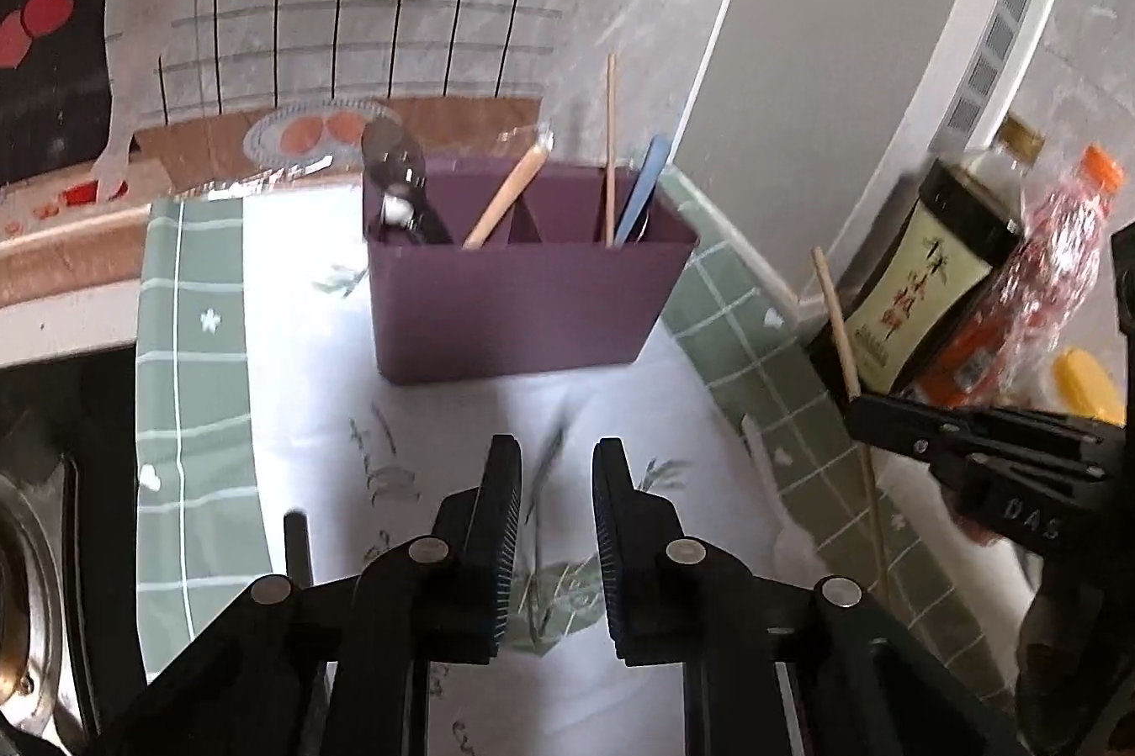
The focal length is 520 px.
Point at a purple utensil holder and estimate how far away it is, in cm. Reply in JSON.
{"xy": [543, 298], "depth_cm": 28.3}
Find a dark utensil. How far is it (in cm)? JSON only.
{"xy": [394, 157], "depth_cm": 27.2}
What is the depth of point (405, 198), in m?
0.281
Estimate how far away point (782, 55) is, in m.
0.335
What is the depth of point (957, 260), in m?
0.255
